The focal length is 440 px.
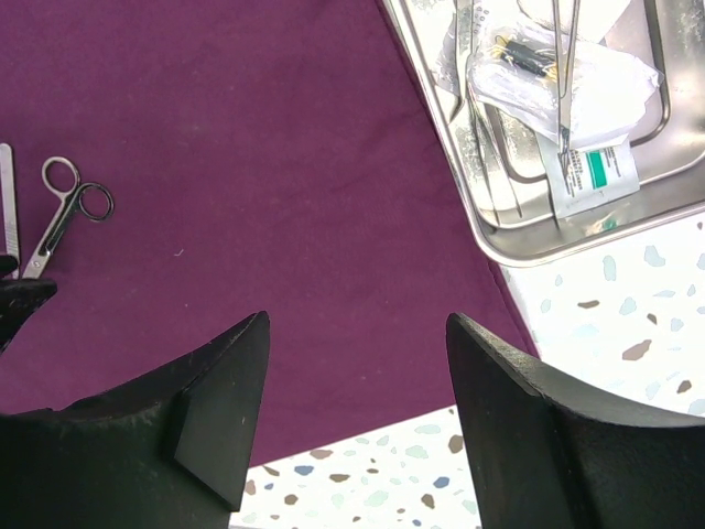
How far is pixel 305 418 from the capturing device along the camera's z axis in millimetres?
356

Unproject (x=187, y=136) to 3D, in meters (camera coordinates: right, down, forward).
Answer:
(-0.110, -0.086, 0.274)

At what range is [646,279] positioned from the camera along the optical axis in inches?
11.17

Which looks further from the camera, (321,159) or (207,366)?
(321,159)

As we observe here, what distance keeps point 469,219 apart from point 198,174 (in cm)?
17.6

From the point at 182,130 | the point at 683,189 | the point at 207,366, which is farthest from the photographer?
the point at 182,130

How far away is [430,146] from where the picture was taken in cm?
26.0

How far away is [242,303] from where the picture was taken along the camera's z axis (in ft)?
1.04

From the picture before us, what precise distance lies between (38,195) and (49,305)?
90mm

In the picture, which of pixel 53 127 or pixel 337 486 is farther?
pixel 337 486

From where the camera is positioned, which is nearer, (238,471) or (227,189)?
(238,471)

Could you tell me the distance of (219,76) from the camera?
0.26 m

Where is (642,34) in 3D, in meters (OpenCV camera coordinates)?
(0.151, -0.127, 0.230)

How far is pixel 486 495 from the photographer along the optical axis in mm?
104

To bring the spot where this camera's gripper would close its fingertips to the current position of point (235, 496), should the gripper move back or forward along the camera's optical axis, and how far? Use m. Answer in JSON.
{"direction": "back", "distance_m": 0.040}

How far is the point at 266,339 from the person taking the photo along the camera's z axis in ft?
0.48

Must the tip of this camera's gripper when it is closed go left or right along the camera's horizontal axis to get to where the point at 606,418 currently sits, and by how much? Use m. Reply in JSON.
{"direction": "right", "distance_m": 0.036}

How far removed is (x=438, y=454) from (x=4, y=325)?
32.8 cm

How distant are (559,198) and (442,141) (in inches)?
3.63

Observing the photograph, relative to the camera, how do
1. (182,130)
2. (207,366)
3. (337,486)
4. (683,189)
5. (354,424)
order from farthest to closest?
(337,486) > (354,424) > (182,130) > (683,189) > (207,366)

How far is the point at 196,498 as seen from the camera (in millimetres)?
85

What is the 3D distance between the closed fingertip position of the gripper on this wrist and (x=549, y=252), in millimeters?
144

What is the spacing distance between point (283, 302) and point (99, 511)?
0.26 meters

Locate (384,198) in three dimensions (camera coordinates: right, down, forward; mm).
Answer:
(15, -46, 276)

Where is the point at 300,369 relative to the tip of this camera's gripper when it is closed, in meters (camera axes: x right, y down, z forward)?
(-0.046, 0.058, 0.187)

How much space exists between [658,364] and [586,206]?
0.14 m

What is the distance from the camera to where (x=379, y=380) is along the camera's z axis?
0.33 metres
